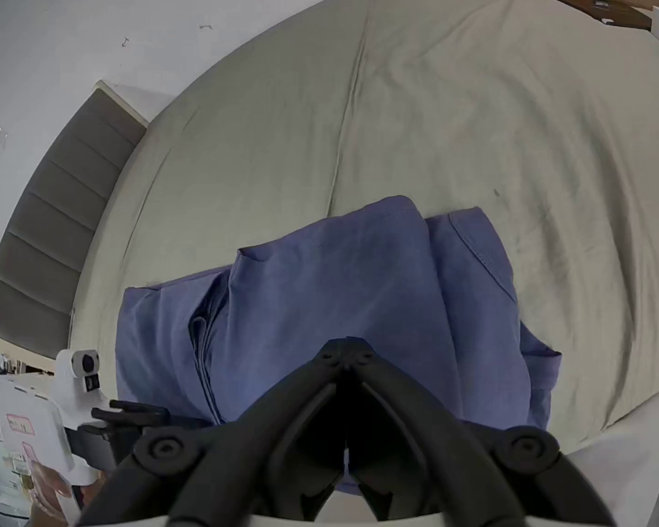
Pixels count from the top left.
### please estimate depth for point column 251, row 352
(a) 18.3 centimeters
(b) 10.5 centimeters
a

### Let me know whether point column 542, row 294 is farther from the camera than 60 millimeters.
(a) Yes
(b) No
a

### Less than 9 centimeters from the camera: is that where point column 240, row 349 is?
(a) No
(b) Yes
a

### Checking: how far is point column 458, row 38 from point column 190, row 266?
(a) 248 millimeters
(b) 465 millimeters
b

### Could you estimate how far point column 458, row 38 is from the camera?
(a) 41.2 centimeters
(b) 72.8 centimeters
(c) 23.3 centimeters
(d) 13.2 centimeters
c

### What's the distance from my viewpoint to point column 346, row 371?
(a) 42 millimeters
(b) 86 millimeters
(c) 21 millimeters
b

